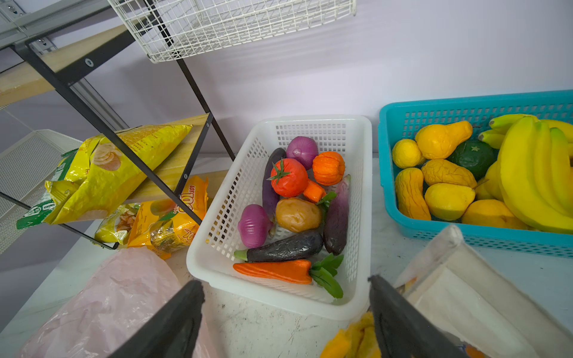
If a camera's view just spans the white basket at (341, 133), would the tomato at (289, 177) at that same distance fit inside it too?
yes
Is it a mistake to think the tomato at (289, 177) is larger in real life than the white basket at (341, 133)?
yes
